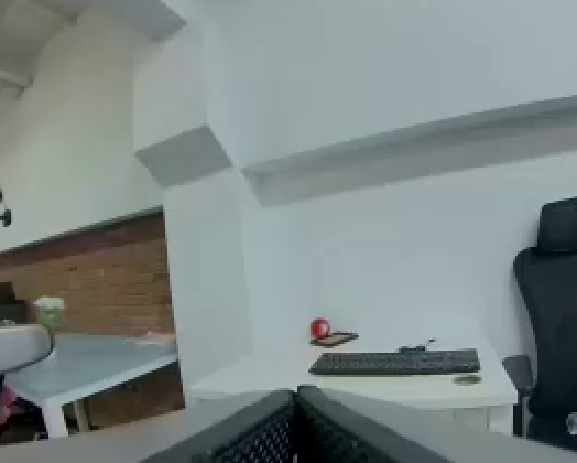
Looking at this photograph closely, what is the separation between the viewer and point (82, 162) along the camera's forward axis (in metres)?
2.029

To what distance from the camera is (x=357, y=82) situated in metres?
1.214

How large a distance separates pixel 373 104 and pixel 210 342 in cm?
119.5

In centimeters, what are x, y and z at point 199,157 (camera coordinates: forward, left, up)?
(139.6, 38.7, 31.8)

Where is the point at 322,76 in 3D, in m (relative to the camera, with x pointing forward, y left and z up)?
(1.274, -0.138, 0.633)

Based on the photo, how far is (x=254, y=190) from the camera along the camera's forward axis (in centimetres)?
150.2

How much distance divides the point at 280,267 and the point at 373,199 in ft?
1.665

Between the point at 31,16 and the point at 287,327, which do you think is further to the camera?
the point at 31,16

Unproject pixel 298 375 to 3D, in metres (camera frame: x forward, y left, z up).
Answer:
(0.937, -0.028, -0.424)

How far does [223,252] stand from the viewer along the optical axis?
1.398 metres

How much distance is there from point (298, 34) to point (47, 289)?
269.5cm

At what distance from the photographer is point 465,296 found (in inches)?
46.22

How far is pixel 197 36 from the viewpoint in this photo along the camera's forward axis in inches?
52.28

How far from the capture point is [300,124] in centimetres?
130.5

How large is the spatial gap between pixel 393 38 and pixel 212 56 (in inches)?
30.76

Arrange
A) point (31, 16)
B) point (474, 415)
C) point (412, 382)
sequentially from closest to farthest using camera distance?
point (474, 415) < point (412, 382) < point (31, 16)

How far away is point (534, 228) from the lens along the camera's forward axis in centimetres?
107.5

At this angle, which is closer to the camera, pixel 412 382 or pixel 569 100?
pixel 412 382

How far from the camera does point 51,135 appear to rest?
7.400 ft

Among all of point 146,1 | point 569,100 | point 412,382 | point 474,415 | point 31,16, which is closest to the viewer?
point 474,415

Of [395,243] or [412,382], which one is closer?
[412,382]

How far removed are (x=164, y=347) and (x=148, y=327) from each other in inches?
12.34

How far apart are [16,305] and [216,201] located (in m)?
2.362
